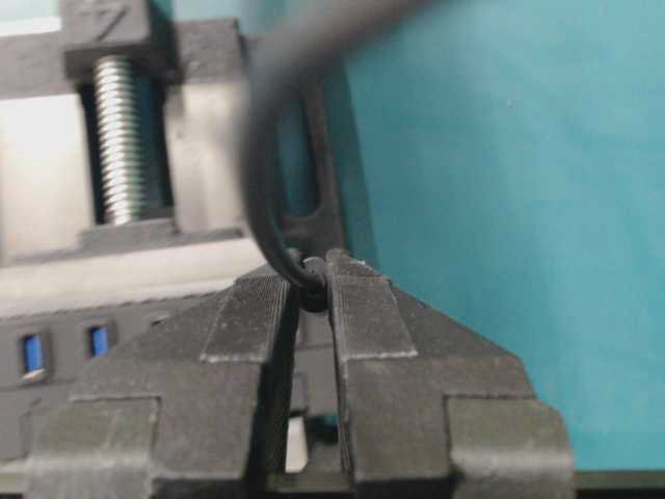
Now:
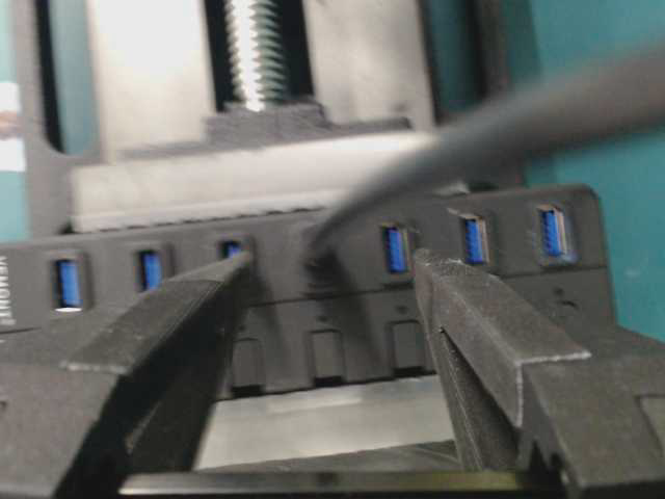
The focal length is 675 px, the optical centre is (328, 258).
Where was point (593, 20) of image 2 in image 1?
[404, 144]
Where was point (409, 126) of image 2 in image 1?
[241, 234]
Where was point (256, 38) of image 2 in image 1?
[123, 168]
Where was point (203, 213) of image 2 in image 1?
[75, 305]
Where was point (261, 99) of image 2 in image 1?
[126, 214]
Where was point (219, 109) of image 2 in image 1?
[98, 220]
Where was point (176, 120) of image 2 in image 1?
[61, 229]
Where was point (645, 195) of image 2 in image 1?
[449, 280]
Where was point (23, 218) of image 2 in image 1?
out of view
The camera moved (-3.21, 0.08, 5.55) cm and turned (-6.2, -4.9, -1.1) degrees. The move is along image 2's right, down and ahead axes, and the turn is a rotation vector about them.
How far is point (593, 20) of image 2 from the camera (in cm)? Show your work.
Match in image 1: (404, 144)
Lens distortion: small
Corrected for the turn = (404, 144) rotated by (6.2, 4.9, 1.1) degrees = (469, 67)
Parallax in x = 469 − 593 = -124 px
Pixels from centre = 469 − 328 = 141 px
Depth = (focal length × move right − pixels from centre × move ahead) ÷ parallax = (675 × (-3.21) − 141 × 5.55) ÷ (-124) = (-2166.75 − 782.55) ÷ (-124) = -2949.3 ÷ (-124) = 23.8 cm
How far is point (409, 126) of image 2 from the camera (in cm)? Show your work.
Match in image 1: (241, 234)
Lens distortion: small
Corrected for the turn = (241, 234) rotated by (6.2, 4.9, 1.1) degrees = (300, 160)
Parallax in x = 300 − 409 = -109 px
Pixels from centre = 300 − 328 = -28 px
Depth = (focal length × move right − pixels from centre × move ahead) ÷ parallax = (675 × (-3.21) − (-28) × 5.55) ÷ (-109) = (-2166.75 − (-155.4)) ÷ (-109) = -2011.35 ÷ (-109) = 18.5 cm
